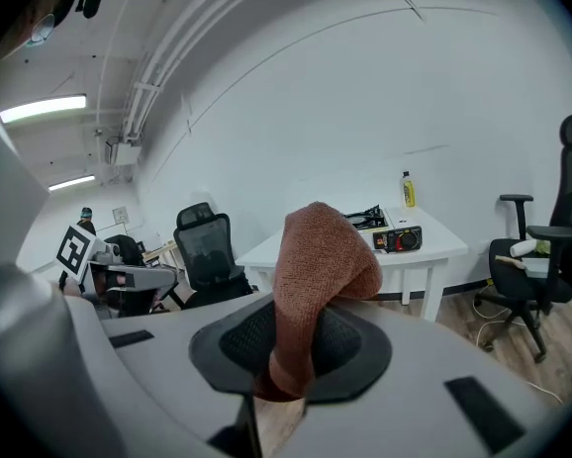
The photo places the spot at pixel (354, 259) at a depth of 8.9 centimeters.
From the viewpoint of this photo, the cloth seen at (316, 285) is 8.1 centimeters away.
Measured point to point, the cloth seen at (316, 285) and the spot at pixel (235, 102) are 163.0 centimeters apart.
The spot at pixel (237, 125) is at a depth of 115.0 centimeters.
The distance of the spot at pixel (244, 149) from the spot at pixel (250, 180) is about 28.2 centimeters.
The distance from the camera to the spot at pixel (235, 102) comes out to 107.5 centimeters.
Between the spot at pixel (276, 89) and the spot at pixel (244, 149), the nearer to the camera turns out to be the spot at pixel (276, 89).
